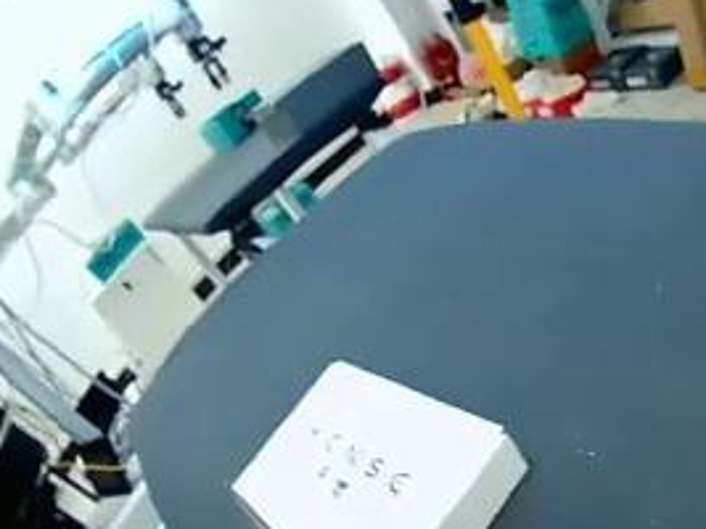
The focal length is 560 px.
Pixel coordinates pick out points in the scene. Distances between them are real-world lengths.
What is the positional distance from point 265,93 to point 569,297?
3214 millimetres

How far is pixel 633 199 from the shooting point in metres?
0.486

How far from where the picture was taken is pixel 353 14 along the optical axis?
11.667ft

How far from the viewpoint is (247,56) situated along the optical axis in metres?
3.266

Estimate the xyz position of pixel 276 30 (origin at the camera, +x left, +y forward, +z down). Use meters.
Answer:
(0.570, 3.328, -1.490)

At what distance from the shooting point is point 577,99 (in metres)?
2.450

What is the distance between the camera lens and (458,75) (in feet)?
11.789

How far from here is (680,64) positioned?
2221 millimetres

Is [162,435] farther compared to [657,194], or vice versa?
[162,435]

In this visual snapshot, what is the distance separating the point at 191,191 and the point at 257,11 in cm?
178.3

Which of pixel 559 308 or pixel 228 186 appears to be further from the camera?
pixel 228 186

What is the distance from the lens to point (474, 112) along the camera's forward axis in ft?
9.429

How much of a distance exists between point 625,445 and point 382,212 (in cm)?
54.4

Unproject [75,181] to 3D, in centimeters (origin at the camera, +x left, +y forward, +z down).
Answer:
(159.9, 284.6, -52.1)

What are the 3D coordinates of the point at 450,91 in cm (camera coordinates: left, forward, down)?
(-59.2, 356.7, -117.1)

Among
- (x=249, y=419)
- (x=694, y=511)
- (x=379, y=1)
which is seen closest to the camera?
(x=694, y=511)

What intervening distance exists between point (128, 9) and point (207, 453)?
3.123m

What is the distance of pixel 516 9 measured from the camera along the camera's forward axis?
2.568 metres

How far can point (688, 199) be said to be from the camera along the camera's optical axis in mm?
439

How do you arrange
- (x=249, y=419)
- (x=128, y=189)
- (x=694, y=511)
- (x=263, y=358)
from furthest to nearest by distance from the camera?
1. (x=128, y=189)
2. (x=263, y=358)
3. (x=249, y=419)
4. (x=694, y=511)

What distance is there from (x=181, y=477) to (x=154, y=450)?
11.3 centimetres

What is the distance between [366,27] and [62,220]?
2.249m

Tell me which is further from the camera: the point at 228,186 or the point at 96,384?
the point at 96,384
